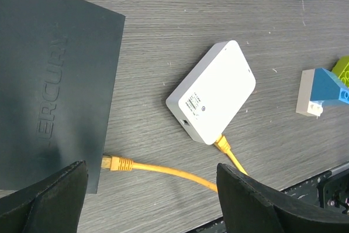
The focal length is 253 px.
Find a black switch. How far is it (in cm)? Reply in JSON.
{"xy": [42, 93], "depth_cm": 19.3}
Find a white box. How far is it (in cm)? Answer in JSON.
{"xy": [211, 90], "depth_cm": 26.5}
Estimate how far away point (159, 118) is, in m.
0.270
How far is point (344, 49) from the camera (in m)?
0.424
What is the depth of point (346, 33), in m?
0.423
